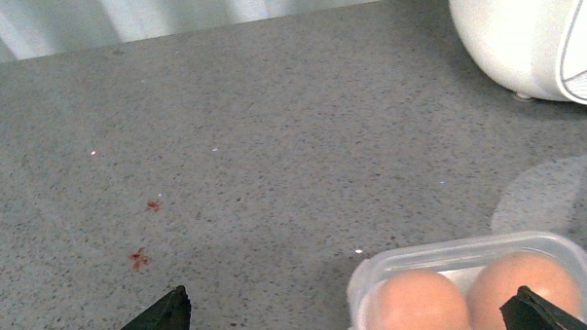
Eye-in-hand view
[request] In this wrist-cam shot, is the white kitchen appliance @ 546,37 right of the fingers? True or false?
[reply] True
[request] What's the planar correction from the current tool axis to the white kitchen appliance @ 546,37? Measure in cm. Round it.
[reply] Right: 14 centimeters, up: 5 centimeters
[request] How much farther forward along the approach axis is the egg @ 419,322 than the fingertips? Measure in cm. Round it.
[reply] 3 centimeters
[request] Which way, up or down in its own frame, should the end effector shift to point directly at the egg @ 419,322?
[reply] Down
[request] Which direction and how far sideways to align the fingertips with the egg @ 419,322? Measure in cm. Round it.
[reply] Right: 3 centimeters
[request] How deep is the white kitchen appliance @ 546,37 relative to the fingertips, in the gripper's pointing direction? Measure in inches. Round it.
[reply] 8 inches
